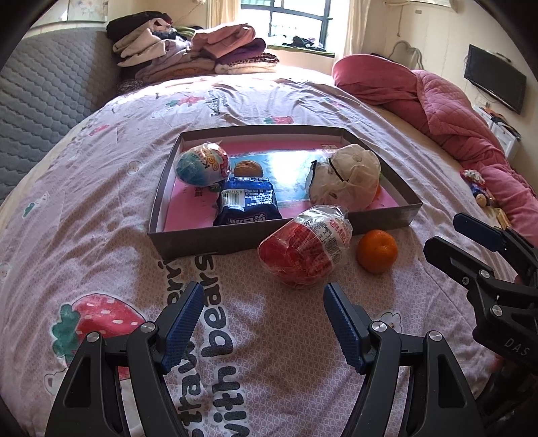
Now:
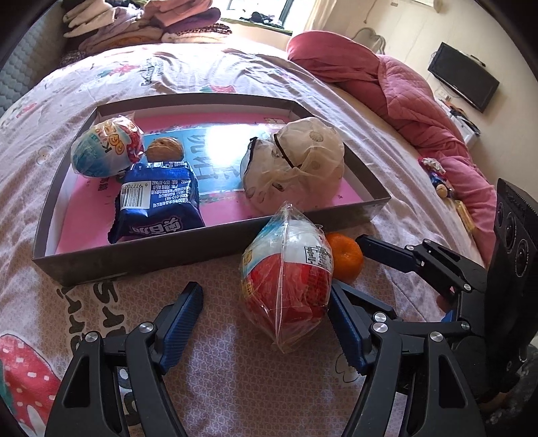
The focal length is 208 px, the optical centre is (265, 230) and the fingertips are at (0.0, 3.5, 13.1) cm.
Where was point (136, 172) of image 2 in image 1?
[232, 183]
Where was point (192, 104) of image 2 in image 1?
[261, 134]
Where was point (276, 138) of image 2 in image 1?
[330, 161]
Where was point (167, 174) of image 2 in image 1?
[255, 185]
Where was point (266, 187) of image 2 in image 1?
[325, 195]
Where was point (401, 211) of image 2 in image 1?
[437, 217]
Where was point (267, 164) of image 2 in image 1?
[325, 180]
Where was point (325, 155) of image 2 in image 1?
[365, 171]
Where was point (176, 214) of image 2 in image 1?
[263, 211]
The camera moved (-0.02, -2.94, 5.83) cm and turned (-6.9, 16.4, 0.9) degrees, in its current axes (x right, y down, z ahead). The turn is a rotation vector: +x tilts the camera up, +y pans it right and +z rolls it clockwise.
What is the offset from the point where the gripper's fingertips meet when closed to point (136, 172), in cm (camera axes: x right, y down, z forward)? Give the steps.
In image 1: (232, 183)
Lens distortion: too large to triangulate
Depth by eye ≈ 12.0 cm
Right of the camera ≈ -9.0 cm
Down from the camera ≈ -4.1 cm
Offset = (right, down, depth) - fingertips = (-9.0, -4.1, 12.0) - (0.0, 3.5, 13.1) = (-9.0, -7.6, -1.1) cm
Between the fingers? no
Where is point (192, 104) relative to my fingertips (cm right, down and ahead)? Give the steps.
In image 1: (261, 134)
Lens distortion: too large to triangulate
Depth by eye ≈ 23.5 cm
Right of the camera ≈ -10.2 cm
Down from the camera ≈ -17.4 cm
Offset = (right, down, depth) - fingertips = (-10.2, -17.4, 23.5) - (0.0, 3.5, 13.1) = (-10.2, -20.9, 10.4) cm
Between the fingers? no
